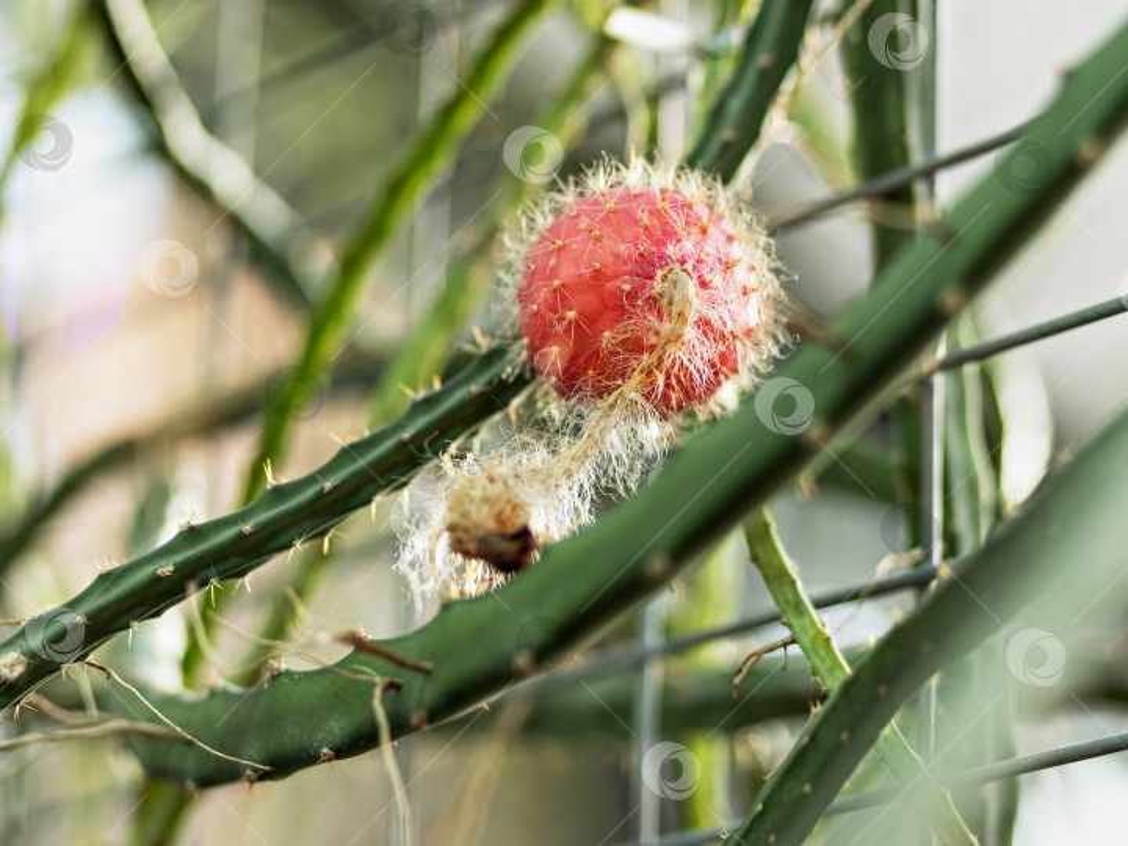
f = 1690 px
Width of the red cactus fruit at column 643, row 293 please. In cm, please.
3.5
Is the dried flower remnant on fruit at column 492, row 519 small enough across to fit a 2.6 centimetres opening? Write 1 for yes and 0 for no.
1
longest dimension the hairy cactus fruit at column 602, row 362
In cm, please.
7.2
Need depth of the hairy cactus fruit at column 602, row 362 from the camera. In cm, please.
23.4
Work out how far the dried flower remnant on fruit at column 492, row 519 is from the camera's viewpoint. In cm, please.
21.7
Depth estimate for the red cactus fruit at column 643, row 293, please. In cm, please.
23.2
